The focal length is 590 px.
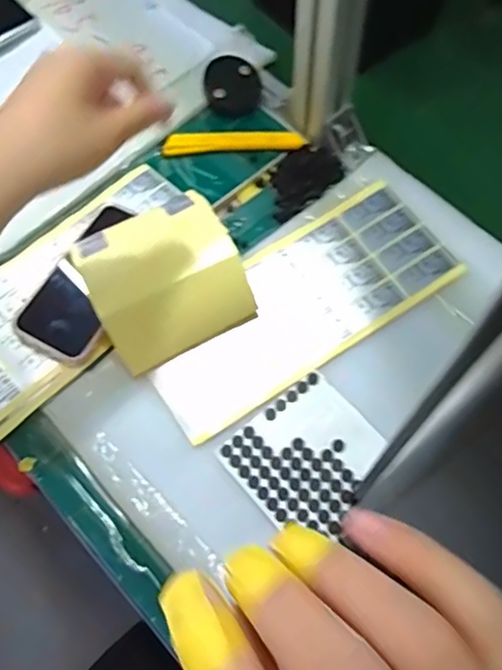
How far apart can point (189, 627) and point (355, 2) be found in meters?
0.49

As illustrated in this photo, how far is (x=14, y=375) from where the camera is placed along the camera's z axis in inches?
19.41

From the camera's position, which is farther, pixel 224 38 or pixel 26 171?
pixel 224 38

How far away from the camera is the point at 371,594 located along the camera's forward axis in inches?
5.16

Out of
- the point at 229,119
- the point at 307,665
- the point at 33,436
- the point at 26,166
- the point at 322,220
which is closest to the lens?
the point at 307,665

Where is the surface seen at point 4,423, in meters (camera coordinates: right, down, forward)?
(-0.198, 0.072, 0.476)

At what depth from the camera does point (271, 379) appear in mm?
483

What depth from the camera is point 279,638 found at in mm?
123

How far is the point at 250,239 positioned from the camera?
556 millimetres

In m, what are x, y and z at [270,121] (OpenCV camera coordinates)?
(0.021, -0.216, 0.615)

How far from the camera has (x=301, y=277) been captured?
1.711 feet

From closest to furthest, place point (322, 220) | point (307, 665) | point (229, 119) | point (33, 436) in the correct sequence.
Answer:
point (307, 665)
point (33, 436)
point (322, 220)
point (229, 119)

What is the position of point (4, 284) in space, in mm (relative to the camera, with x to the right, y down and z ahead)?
(-218, -44, 532)

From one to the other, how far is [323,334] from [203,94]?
0.954ft

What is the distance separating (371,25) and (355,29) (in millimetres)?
183

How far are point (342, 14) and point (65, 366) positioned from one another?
1.175ft

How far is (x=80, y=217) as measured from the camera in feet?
1.86

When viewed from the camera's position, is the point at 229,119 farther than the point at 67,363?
Yes

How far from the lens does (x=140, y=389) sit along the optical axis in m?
0.48

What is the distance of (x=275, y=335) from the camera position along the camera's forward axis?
0.50 m

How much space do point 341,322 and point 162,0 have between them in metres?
0.43

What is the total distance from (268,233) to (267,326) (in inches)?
4.01

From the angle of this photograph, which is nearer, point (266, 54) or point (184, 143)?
point (184, 143)
